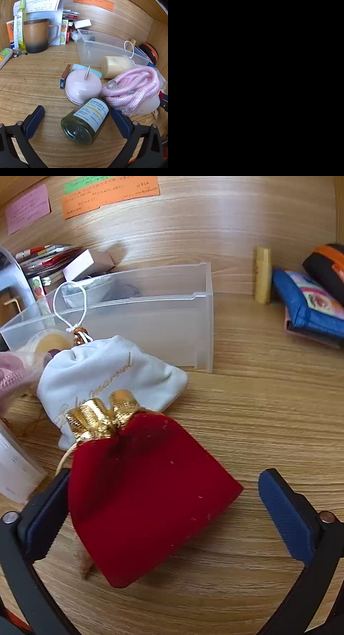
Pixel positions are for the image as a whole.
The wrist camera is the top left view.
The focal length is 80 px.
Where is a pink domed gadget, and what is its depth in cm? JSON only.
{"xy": [82, 83], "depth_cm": 11.5}
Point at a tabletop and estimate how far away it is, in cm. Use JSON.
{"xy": [25, 90], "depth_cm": 13.2}
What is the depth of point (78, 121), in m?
0.07
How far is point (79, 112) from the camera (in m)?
0.08
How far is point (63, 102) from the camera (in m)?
0.13
